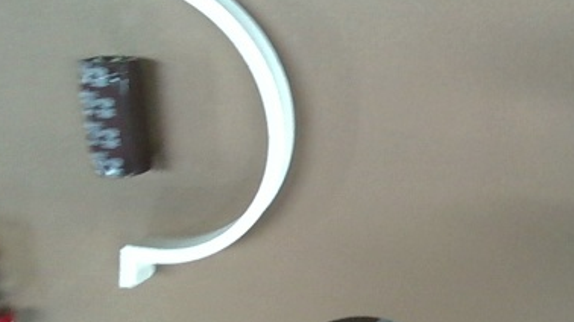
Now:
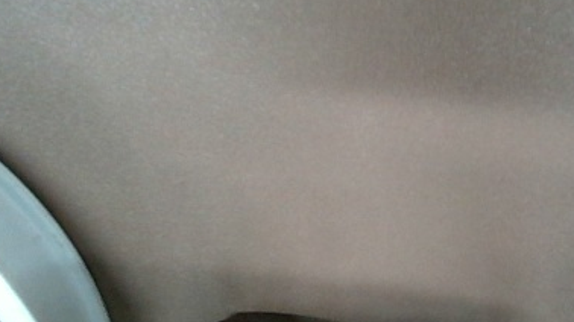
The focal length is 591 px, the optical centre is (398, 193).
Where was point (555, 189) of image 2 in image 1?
[507, 32]
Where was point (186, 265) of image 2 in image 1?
[331, 73]
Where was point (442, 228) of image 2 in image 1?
[454, 53]
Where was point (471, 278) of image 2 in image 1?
[468, 80]
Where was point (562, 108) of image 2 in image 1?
out of view
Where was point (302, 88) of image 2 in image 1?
out of view
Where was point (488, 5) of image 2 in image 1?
out of view
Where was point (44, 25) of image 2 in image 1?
out of view
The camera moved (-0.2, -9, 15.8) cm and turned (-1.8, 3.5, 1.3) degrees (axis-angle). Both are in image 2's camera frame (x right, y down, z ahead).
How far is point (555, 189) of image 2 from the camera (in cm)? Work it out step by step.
In image 1: (507, 32)
Lens distortion: small
Without the rotation = (507, 32) rotated by (1.8, -3.5, -1.3) degrees = (467, 11)
Parallax in y = 11 - 189 = -178 px
Pixels from centre = 11 - 193 = -182 px
Depth = (focal length * move down - pixels from centre * move ahead) / parallax = (591 * (-9) - (-182) * 15.8) / (-178) = (-5319 - (-2875.6)) / (-178) = -2443.4 / (-178) = 13.7 cm
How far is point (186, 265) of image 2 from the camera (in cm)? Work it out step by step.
In image 1: (331, 73)
Lens distortion: small
Without the rotation = (331, 73) rotated by (1.8, -3.5, -1.3) degrees = (291, 54)
Parallax in y = 54 - 265 = -211 px
Pixels from centre = 54 - 193 = -139 px
Depth = (focal length * move down - pixels from centre * move ahead) / parallax = (591 * (-9) - (-139) * 15.8) / (-211) = (-5319 - (-2196.2)) / (-211) = -3122.8 / (-211) = 14.8 cm
